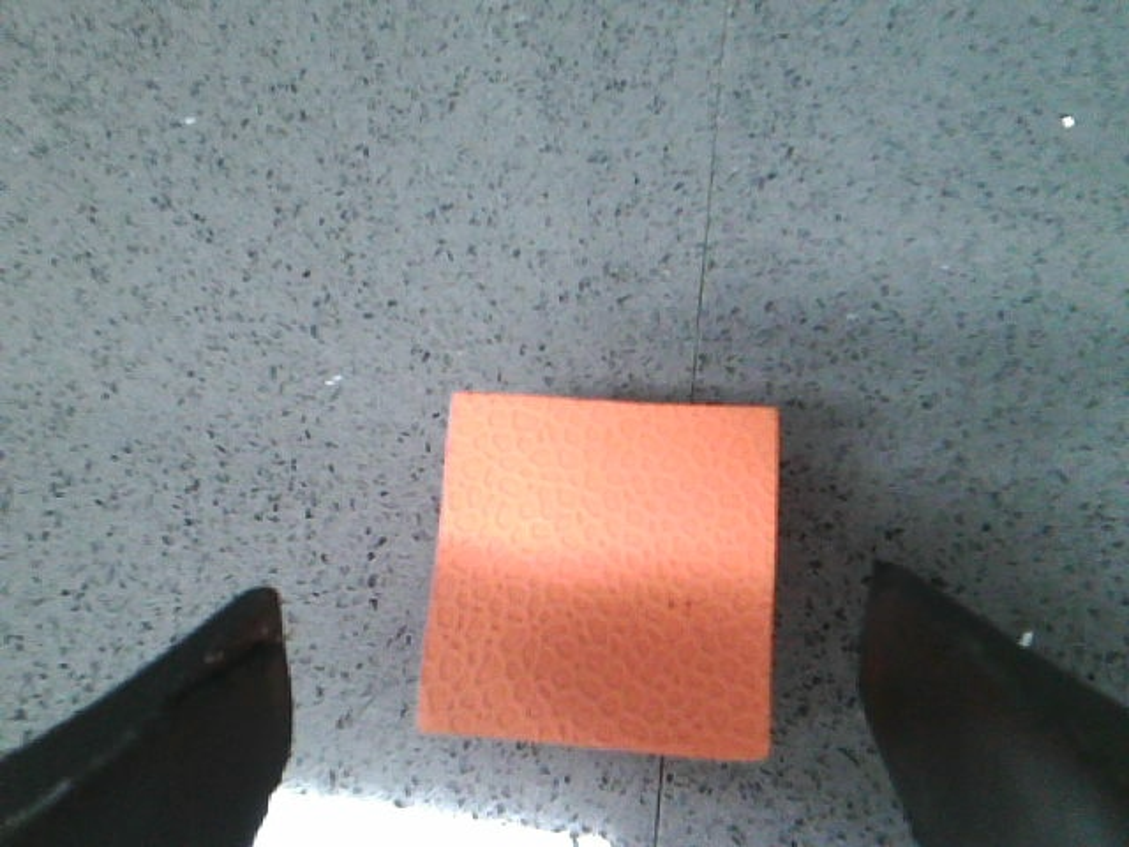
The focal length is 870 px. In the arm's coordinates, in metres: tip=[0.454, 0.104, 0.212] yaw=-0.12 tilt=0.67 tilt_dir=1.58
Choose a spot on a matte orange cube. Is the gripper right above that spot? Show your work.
Matte orange cube: at (604, 572)
Where the gripper would land: (600, 649)
Offset right in the image ≈ 0.001 m
Offset up in the image ≈ 0.012 m
Image right, in the arm's axes = (cos(yaw), sin(yaw)) = (cos(-0.12), sin(-0.12)) = (0.993, -0.120)
Image up, in the arm's axes = (-sin(yaw), cos(yaw)) = (0.120, 0.993)
Move = offset right · image right + offset up · image up = 0.001 · (0.993, -0.120) + 0.012 · (0.120, 0.993) = (0.002, 0.012) m
Goal = tip + move = (0.454, 0.104) + (0.002, 0.012) = (0.456, 0.116) m
Distance to move = √(0.002² + 0.012²) = 0.012 m
Lined up (within 0.02 m)? 0.012 < 0.02, so yes
